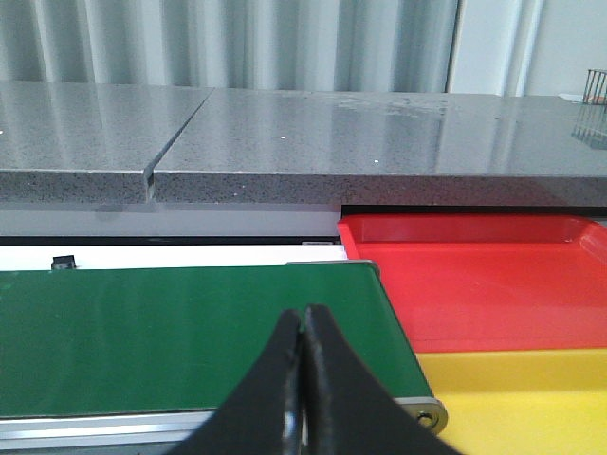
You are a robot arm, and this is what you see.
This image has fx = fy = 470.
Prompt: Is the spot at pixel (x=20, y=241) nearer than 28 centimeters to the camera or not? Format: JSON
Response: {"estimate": false}

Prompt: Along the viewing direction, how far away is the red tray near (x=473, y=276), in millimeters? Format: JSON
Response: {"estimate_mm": 513}

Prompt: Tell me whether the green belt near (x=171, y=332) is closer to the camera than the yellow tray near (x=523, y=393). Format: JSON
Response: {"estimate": true}

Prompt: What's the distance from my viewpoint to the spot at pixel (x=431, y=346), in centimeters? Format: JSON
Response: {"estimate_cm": 35.5}

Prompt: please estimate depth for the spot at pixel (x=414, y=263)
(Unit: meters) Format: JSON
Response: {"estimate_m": 0.537}

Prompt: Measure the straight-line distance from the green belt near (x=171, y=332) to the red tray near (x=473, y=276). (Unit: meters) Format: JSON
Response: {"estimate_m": 0.344}

